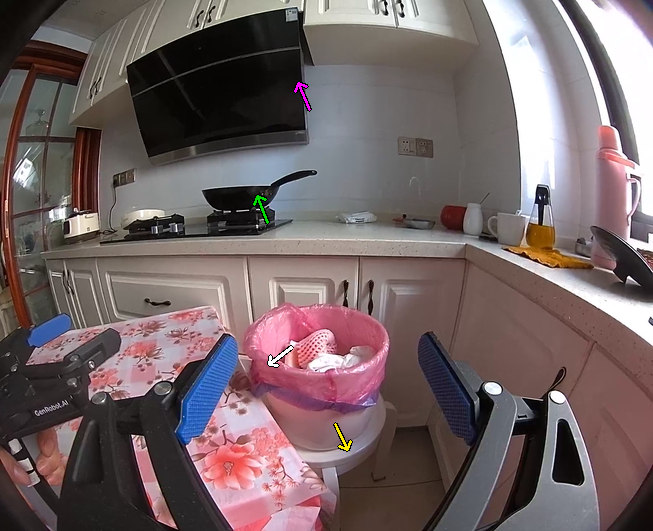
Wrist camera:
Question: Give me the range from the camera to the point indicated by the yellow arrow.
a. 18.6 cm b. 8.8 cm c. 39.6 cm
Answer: c

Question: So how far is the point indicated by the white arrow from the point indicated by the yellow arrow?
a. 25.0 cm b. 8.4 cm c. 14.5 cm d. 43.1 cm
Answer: a

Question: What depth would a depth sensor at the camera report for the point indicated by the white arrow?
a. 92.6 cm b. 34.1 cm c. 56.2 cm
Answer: b

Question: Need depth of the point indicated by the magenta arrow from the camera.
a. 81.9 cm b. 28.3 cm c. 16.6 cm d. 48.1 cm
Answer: a

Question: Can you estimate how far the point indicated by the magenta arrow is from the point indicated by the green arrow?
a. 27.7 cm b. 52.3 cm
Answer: b

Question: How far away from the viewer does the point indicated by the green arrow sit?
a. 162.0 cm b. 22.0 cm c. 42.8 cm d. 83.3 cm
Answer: d

